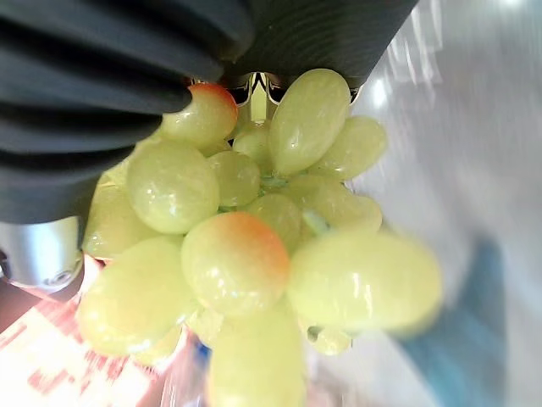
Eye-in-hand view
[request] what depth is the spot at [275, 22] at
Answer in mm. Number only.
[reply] 71
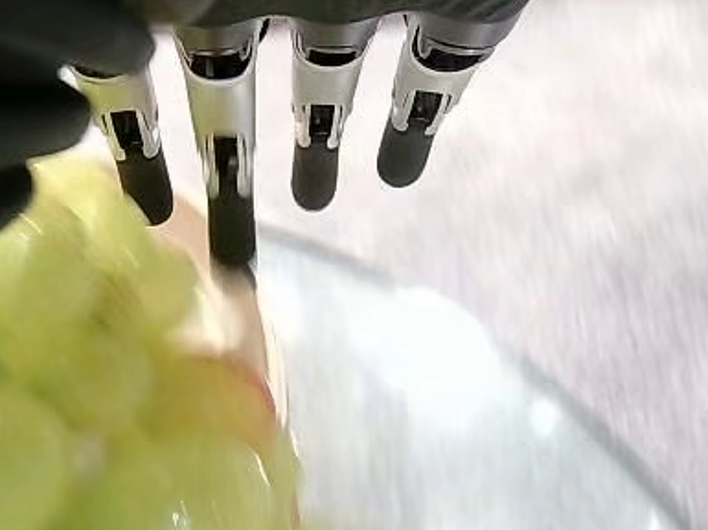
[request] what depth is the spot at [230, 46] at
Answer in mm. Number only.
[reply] 131
